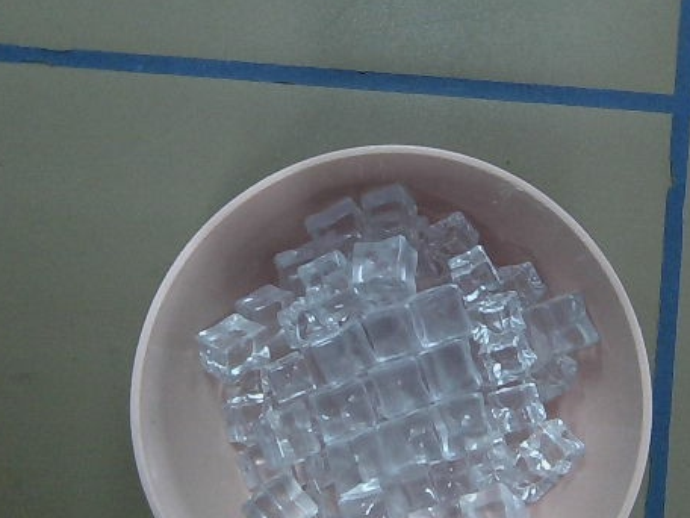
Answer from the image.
In camera coordinates, point (596, 176) has a depth of 36.4 cm.
Comparing point (230, 135) with point (277, 227), the nearer to the camera is point (277, 227).
As the crow flies, point (596, 176) to point (277, 227) is 17.3 cm.
Between point (80, 294) and point (386, 232), the one that lies farther from the camera is point (80, 294).
Point (5, 408) lies at roughly 37.9 cm from the camera.
Going straight from point (418, 250) to point (5, 408) covers 23.6 cm.
